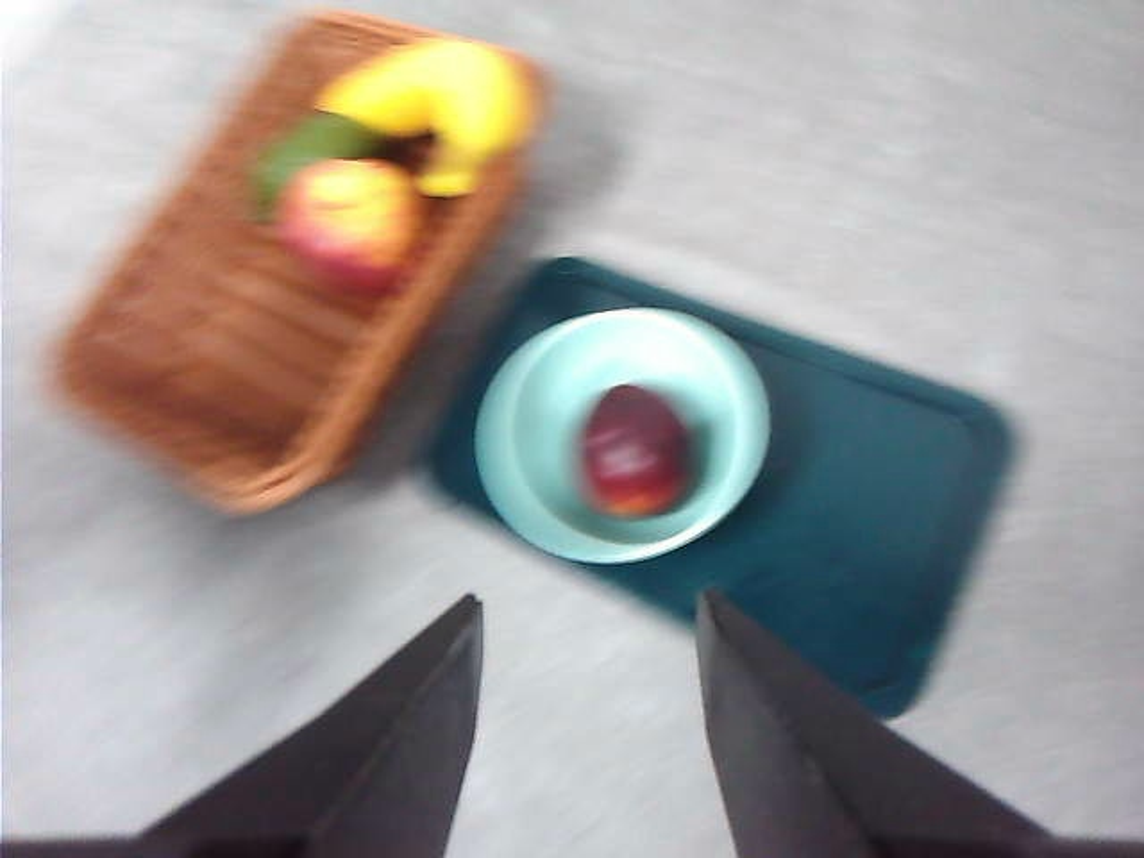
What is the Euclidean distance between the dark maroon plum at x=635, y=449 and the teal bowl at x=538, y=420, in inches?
It's about 2.4 inches.
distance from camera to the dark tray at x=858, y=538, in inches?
I'd say 14.7 inches.
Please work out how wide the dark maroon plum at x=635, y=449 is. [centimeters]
roughly 4.8 centimeters
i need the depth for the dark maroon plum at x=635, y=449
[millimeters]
Approximately 351 millimeters.
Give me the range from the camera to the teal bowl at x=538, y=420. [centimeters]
It's about 39.0 centimeters away.
